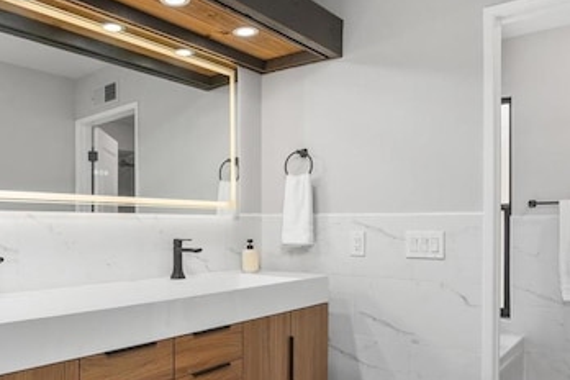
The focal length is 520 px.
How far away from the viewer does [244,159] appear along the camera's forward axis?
2833mm

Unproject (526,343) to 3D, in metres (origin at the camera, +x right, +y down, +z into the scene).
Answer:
(1.56, 1.02, 3.65)

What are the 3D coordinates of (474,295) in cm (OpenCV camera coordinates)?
(78, 46, 233)

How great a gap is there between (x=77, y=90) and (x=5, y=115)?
1.11 feet

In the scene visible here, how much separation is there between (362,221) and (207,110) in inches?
37.7

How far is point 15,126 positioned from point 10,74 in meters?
0.19

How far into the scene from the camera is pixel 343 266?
2.65 meters

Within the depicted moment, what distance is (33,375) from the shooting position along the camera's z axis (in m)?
1.18

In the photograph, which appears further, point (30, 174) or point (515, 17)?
point (515, 17)

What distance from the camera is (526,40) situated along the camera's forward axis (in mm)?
3824

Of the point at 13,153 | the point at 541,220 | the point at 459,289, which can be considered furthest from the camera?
the point at 541,220

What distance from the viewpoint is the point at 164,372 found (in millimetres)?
1568

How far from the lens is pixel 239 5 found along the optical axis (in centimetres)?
210

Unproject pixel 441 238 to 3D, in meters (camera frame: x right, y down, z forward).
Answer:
(0.66, 0.22, 2.41)

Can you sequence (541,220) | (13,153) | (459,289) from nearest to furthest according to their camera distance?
(13,153) < (459,289) < (541,220)

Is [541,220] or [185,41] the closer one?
[185,41]

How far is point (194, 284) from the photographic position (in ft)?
7.15

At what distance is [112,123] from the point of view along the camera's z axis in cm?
216

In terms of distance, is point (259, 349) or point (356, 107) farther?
point (356, 107)

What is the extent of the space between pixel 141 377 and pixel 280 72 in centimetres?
190

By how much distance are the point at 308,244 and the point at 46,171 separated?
1368 millimetres

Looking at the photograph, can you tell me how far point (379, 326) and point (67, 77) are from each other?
179 cm

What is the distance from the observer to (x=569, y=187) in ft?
11.9
